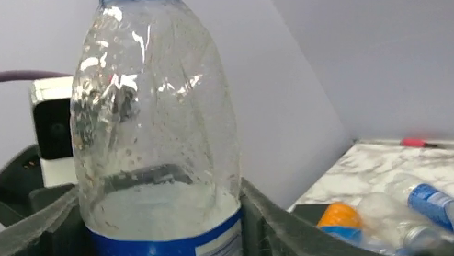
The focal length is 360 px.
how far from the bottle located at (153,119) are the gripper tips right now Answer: approx. 5.7 centimeters
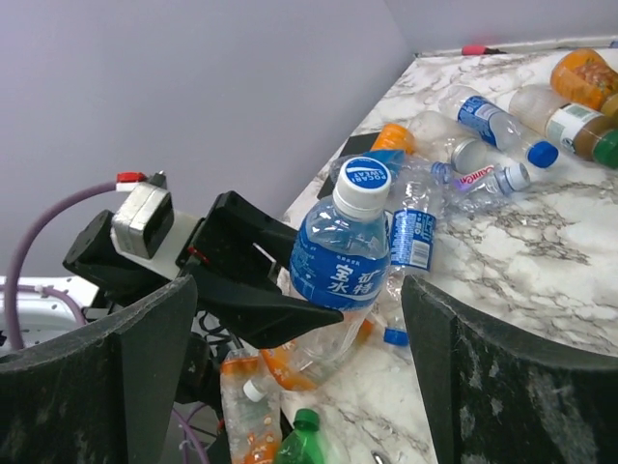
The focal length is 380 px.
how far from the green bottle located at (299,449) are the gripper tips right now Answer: approx. 38.1 centimeters
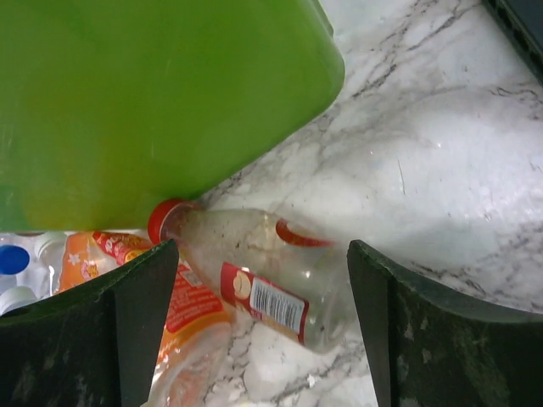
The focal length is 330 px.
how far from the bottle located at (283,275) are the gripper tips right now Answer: approx. 2.4 centimeters
